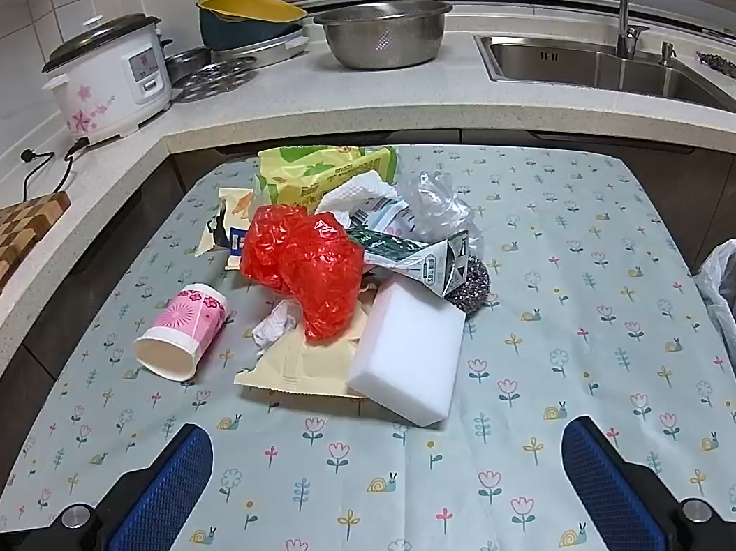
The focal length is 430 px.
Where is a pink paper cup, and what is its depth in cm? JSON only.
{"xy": [170, 349], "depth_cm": 33.8}
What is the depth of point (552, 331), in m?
0.353
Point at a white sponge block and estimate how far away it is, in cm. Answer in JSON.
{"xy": [407, 359], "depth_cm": 29.1}
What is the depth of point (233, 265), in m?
0.426
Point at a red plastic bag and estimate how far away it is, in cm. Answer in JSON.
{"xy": [295, 252], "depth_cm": 30.8}
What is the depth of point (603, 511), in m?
0.083
